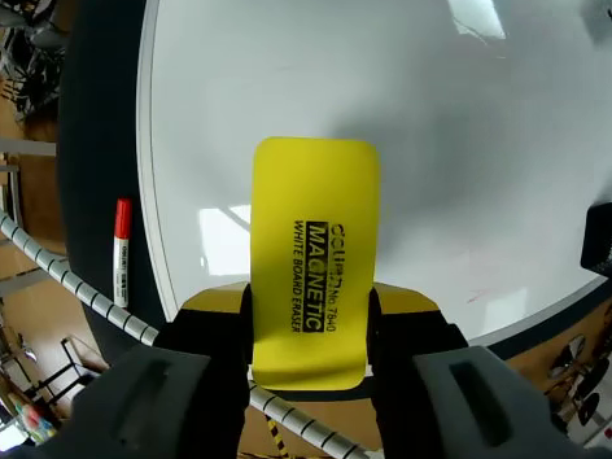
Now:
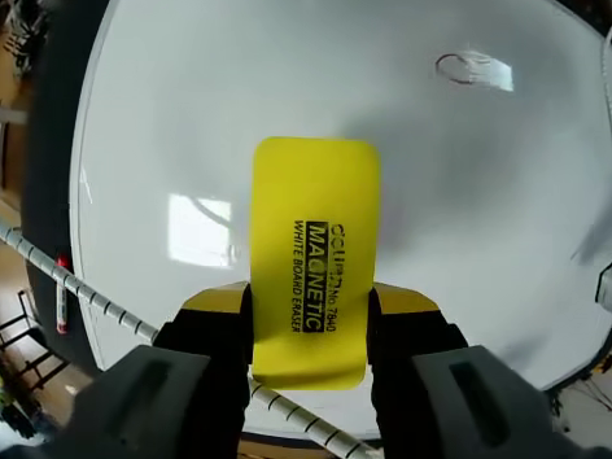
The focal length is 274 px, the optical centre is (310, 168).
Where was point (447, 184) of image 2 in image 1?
[512, 17]
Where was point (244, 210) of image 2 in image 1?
[370, 45]
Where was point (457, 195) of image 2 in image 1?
[522, 25]
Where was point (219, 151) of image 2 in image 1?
[331, 3]
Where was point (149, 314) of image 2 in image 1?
hidden
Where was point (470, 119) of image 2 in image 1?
out of view
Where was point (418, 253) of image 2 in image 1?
[517, 70]
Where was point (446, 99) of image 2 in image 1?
out of view
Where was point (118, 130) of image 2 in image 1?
[206, 16]
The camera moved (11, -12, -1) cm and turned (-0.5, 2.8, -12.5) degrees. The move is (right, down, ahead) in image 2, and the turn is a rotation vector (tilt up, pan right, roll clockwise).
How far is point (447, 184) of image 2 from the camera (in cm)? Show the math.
In image 1: (512, 17)
Lens distortion: too large to triangulate
Estimated depth ≈ 20.6 cm
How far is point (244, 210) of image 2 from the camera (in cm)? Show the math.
In image 1: (370, 45)
Lens distortion: too large to triangulate
Estimated depth ≈ 20.8 cm
